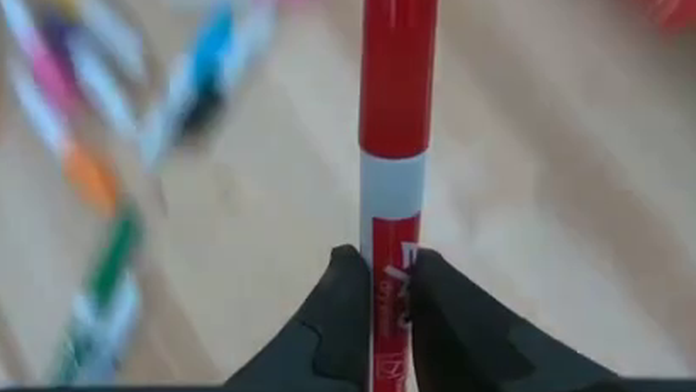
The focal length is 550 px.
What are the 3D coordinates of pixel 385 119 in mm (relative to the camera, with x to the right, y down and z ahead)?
(5, -12, 82)

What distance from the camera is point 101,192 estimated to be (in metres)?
0.27

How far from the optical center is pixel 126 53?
279mm

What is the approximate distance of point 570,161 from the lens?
27.9cm

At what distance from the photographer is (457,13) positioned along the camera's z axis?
0.974ft

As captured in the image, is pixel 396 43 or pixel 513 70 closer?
pixel 396 43

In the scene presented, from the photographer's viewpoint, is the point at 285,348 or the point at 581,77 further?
the point at 581,77

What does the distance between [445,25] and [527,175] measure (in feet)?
0.30

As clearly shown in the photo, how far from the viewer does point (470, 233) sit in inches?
10.61

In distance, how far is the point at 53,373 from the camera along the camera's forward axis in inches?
9.83

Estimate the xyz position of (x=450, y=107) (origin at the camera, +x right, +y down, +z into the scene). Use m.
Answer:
(0.053, -0.046, 0.284)

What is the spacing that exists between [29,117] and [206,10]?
0.350 ft

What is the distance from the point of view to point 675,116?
0.29 m

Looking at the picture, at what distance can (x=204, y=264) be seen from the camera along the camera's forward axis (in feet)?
0.86

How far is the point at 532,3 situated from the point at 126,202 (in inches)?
9.43

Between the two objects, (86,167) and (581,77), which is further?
(581,77)

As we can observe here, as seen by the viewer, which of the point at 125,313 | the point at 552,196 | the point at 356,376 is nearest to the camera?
the point at 356,376

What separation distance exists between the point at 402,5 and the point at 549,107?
23.4cm

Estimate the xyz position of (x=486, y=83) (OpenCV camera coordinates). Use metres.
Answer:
(0.072, -0.059, 0.288)

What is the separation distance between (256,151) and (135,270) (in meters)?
0.08

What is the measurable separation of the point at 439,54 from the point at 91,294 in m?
0.21

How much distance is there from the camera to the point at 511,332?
0.07m

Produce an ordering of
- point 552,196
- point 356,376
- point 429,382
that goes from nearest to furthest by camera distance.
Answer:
point 356,376 → point 429,382 → point 552,196
